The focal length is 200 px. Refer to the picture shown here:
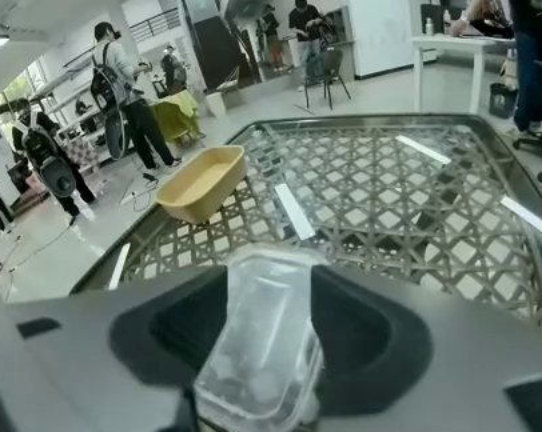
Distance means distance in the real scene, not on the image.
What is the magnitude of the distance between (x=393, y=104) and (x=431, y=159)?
2219 millimetres

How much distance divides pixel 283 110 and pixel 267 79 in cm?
153.0

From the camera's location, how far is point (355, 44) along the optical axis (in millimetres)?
2351

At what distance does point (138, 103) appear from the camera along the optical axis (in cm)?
143.0

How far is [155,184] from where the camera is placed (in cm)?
190.2

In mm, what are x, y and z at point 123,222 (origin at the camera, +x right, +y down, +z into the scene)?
(-1296, 108, 1570)

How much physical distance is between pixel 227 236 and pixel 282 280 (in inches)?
4.32

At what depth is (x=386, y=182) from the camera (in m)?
0.266

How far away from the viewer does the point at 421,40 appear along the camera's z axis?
2.786ft

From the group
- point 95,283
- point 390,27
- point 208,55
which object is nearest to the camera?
point 95,283

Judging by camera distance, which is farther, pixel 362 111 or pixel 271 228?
pixel 362 111

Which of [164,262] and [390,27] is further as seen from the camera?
[390,27]

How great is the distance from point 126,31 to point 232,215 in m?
4.230

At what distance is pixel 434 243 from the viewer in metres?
0.186

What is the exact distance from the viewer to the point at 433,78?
2145 mm

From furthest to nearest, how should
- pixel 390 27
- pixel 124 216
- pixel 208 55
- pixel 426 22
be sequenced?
pixel 208 55 > pixel 390 27 > pixel 124 216 > pixel 426 22

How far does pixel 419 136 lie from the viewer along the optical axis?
309 millimetres

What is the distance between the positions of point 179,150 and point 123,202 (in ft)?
3.398

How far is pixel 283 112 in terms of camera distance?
2458mm

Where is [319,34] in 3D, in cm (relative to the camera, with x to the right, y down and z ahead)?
(85.7, -299.4, 243.8)

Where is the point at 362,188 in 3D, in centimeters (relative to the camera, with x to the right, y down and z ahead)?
(13.1, -3.5, 27.3)

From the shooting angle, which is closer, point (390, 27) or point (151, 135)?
point (151, 135)

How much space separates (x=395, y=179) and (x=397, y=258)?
131mm
